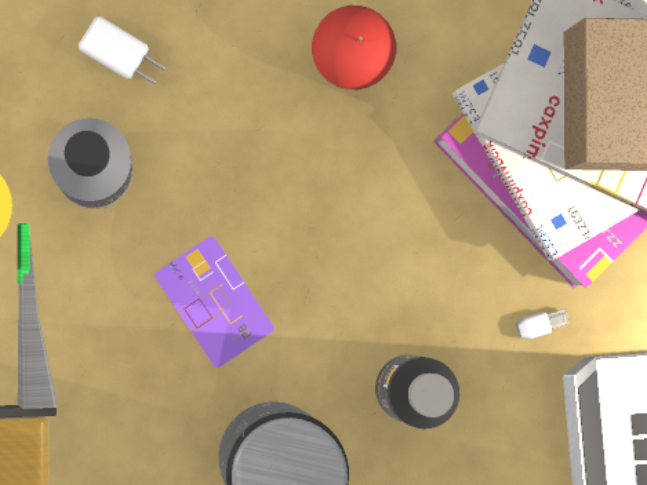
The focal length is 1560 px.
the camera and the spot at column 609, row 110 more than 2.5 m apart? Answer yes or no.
no

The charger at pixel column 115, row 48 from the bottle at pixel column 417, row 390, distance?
0.340 m

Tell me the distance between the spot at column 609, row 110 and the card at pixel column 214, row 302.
0.323 m

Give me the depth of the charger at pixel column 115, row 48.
1.160 m

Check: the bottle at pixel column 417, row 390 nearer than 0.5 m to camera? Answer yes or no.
no

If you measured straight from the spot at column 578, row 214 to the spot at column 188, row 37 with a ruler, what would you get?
0.322 m

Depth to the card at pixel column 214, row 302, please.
1.175 m

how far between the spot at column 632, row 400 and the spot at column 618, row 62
0.266 m

